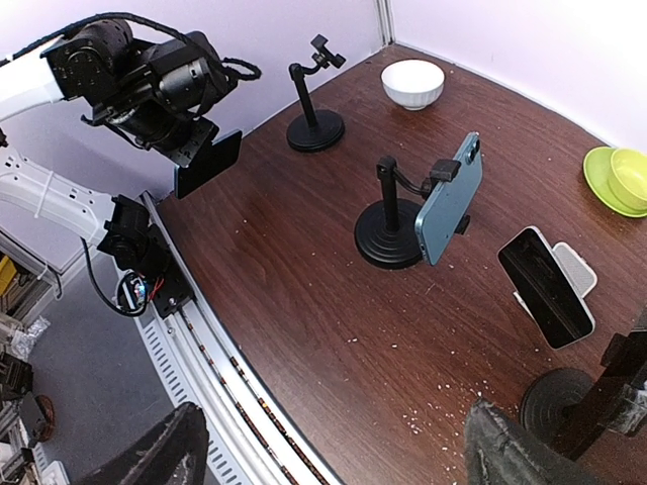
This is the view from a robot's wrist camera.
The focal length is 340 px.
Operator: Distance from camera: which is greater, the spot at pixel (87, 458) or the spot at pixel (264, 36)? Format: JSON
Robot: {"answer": "spot at pixel (264, 36)"}
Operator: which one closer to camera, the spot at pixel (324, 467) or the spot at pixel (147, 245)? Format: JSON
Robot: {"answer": "spot at pixel (324, 467)"}
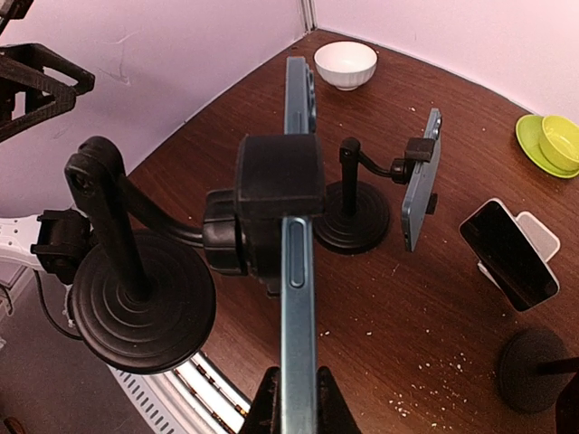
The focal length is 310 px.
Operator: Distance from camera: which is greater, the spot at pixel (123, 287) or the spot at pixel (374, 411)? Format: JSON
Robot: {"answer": "spot at pixel (374, 411)"}
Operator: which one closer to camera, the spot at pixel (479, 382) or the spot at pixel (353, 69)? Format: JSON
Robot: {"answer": "spot at pixel (479, 382)"}
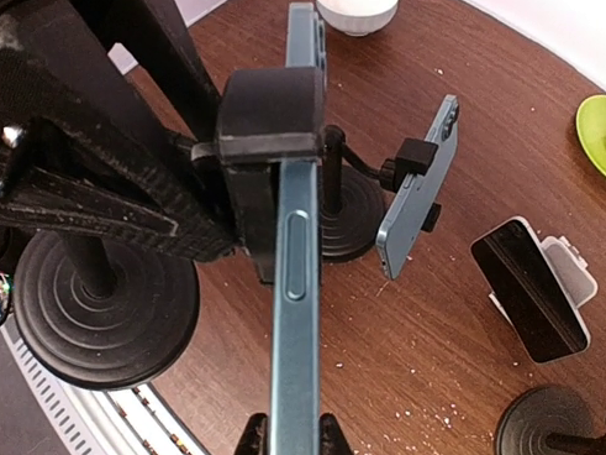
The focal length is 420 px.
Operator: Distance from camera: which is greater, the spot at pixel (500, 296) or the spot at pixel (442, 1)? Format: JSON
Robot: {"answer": "spot at pixel (442, 1)"}
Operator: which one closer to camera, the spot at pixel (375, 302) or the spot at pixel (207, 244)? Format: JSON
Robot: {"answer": "spot at pixel (207, 244)"}
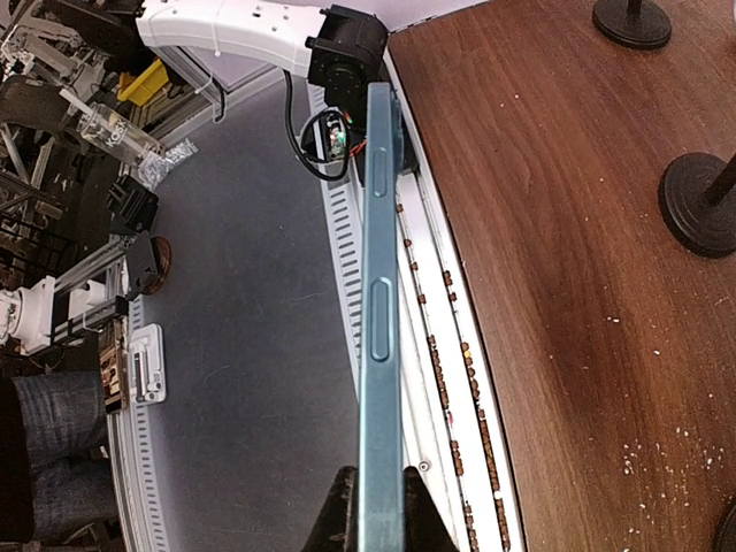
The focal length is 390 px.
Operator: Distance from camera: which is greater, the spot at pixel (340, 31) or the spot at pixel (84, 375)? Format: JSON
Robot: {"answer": "spot at pixel (84, 375)"}
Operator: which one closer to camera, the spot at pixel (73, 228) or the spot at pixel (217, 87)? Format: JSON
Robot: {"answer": "spot at pixel (217, 87)"}
